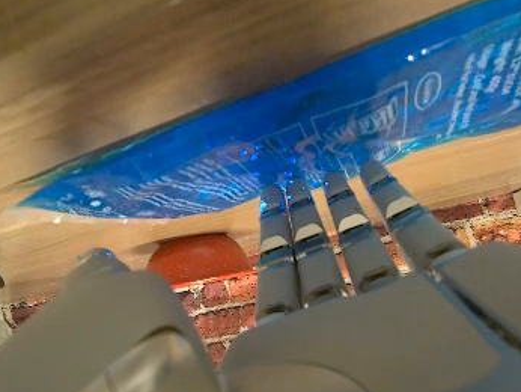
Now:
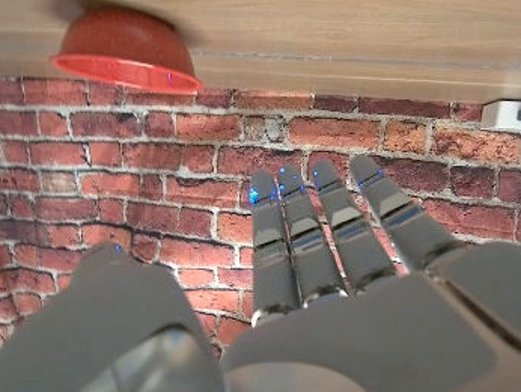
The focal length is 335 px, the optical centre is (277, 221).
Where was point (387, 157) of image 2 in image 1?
hidden
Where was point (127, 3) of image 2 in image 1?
[192, 233]
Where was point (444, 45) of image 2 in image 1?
[460, 179]
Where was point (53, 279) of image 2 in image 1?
out of view
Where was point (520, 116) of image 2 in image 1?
out of view
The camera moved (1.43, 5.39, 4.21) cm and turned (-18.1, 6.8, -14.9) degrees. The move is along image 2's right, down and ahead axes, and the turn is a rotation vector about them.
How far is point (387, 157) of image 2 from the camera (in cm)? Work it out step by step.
Match in image 1: hidden, so can't triangulate
Estimated depth ≈ 69.1 cm
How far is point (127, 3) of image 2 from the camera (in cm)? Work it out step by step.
Match in image 1: (192, 233)
Lens distortion: small, but non-square pixels can throw off triangulation
Estimated depth ≈ 32.8 cm
